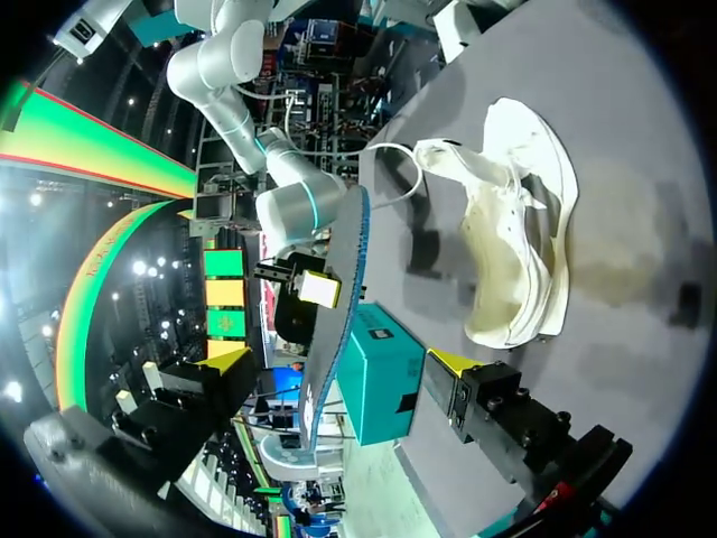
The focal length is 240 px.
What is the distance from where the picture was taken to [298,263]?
0.264 m

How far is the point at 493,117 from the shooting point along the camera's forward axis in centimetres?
20.3

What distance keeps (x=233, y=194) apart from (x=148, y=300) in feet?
13.573

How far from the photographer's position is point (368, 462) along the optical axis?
3.291 metres

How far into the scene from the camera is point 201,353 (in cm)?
588.8

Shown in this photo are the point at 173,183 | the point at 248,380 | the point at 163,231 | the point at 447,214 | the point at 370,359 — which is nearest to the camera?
the point at 248,380

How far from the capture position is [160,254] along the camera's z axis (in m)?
4.385

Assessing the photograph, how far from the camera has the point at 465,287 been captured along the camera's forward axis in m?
0.370

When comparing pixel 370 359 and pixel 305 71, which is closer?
pixel 370 359

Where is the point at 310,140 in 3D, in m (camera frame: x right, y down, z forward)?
(-0.431, -1.380, 2.282)

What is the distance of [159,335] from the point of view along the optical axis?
4260mm

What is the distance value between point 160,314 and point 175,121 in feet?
15.302

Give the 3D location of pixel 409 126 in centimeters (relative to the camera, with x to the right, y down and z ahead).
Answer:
(15.2, -36.7, 52.1)

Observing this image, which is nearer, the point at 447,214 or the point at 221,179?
the point at 447,214

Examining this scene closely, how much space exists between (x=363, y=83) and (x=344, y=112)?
20.29 inches

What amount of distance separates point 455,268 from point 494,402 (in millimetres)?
372

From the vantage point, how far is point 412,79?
169.5cm

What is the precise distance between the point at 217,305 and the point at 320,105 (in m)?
6.061

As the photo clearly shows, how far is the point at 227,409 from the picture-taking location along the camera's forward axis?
70mm

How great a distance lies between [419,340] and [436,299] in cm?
12.3

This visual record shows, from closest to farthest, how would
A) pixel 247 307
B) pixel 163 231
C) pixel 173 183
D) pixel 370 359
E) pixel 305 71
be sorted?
1. pixel 370 359
2. pixel 305 71
3. pixel 173 183
4. pixel 163 231
5. pixel 247 307

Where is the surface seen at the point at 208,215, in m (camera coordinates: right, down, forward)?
(-1.489, -0.552, 2.133)

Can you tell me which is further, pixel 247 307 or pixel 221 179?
pixel 247 307
